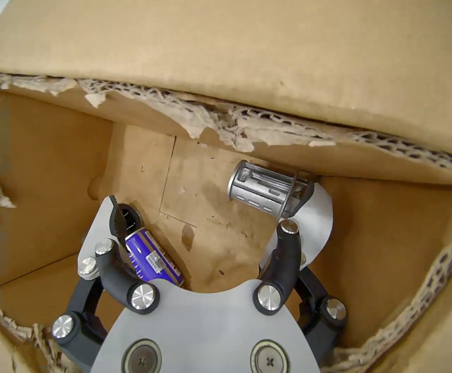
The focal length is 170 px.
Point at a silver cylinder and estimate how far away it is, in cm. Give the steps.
Pixel: (259, 191)
Opposite edges: (260, 210), (277, 172)
Apparent size = √((277 − 260)² + (210 − 172)²) = 42 px
True size ≈ 3.8 cm
Depth = focal length × true size / apparent size = 170 × 3.8 / 42 = 15.4 cm
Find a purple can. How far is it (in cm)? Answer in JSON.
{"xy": [156, 256], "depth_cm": 22.3}
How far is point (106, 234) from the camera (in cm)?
8.7
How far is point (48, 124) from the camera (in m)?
0.18
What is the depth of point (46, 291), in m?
0.20
